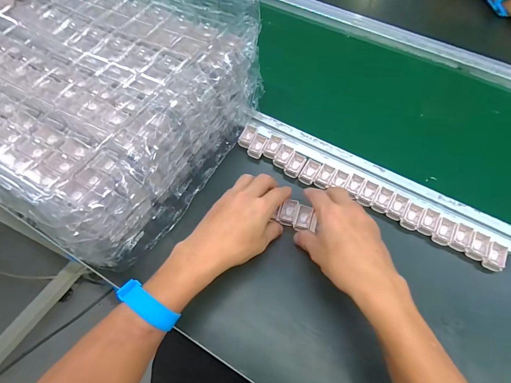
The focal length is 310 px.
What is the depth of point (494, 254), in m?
0.386
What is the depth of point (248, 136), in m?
0.478
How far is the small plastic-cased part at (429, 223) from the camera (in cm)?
41.5
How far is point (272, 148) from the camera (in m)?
0.468
